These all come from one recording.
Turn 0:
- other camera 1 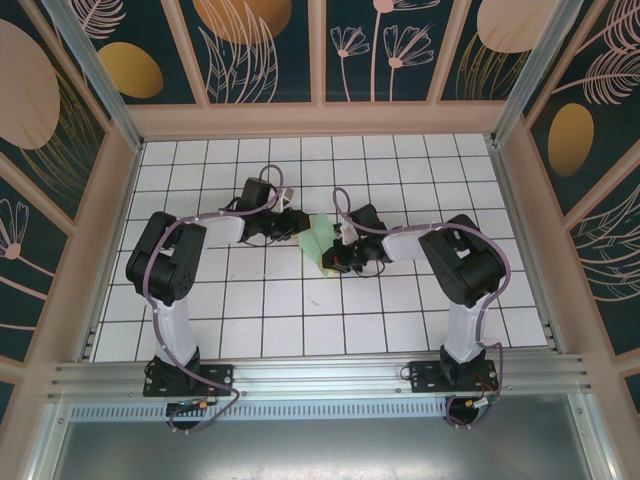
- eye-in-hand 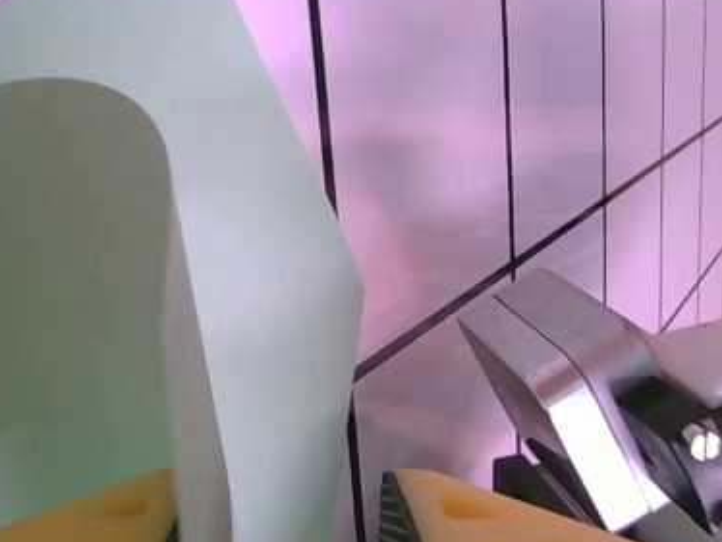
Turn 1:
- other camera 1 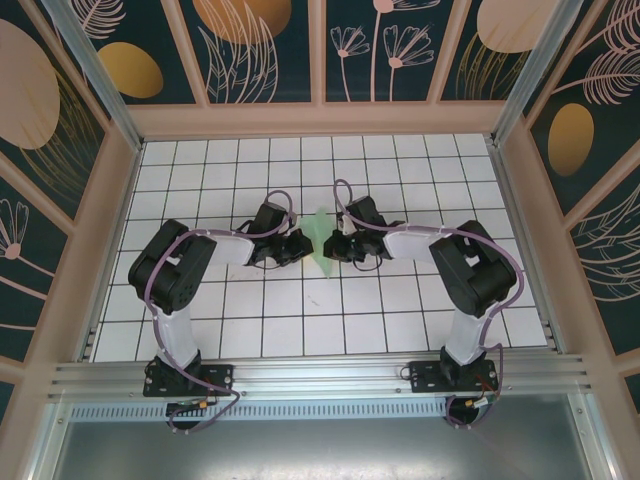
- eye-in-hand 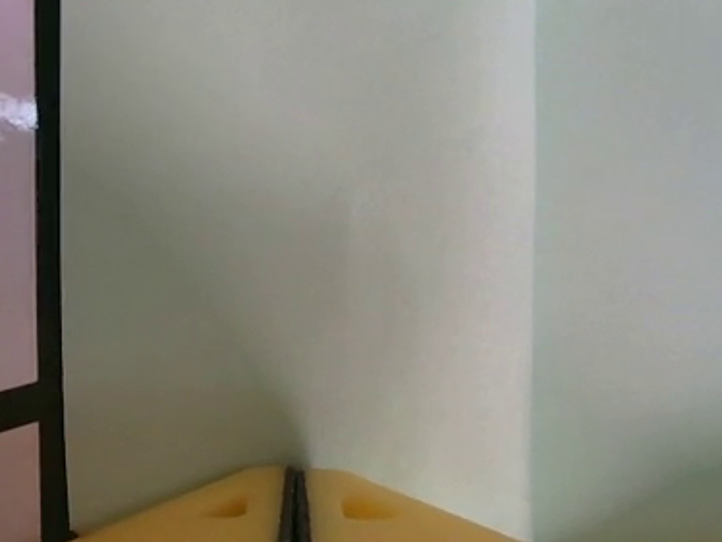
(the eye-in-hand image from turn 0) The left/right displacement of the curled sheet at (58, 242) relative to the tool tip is 3.6 cm left.
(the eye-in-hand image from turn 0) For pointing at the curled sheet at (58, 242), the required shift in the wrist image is up.
